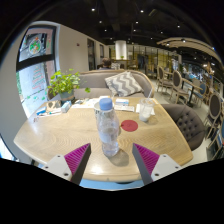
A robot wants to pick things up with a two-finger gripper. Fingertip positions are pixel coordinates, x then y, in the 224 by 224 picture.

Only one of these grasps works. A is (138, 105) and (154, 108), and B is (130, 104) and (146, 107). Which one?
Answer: A

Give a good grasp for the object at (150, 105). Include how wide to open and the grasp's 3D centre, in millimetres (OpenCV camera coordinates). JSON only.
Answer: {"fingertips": [[138, 104], [154, 107]], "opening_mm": 90, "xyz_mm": [182, -30, 439]}

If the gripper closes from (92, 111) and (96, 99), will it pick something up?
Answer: No

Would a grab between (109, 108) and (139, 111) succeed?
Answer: No

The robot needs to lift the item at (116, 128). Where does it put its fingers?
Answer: [[97, 116], [115, 108]]

